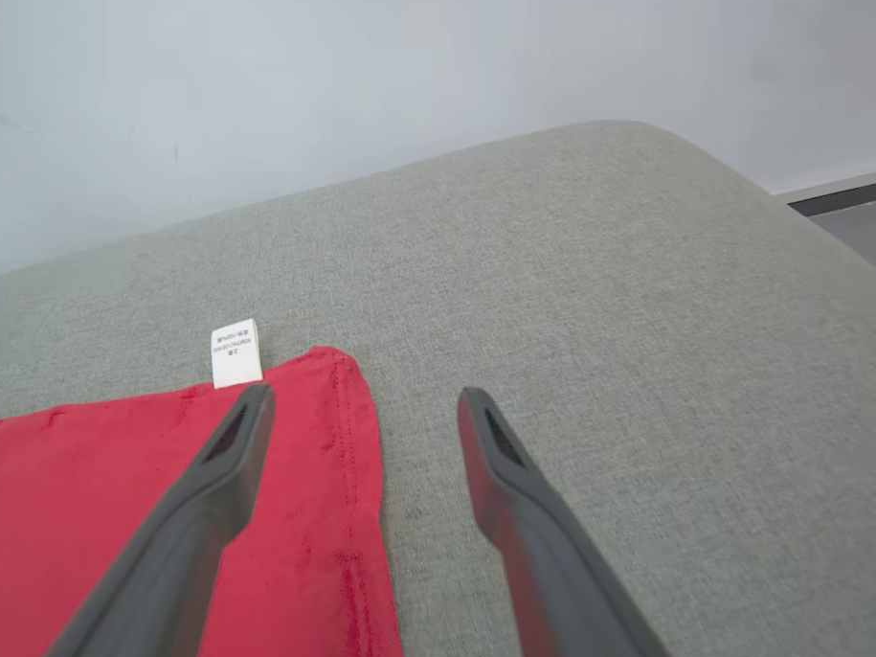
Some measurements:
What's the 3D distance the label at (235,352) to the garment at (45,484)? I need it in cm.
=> Best guess: 11 cm.
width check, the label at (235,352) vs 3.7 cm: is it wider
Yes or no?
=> no
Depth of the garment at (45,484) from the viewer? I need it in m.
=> Around 0.22 m.
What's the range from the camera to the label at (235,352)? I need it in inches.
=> Its depth is about 9 in.
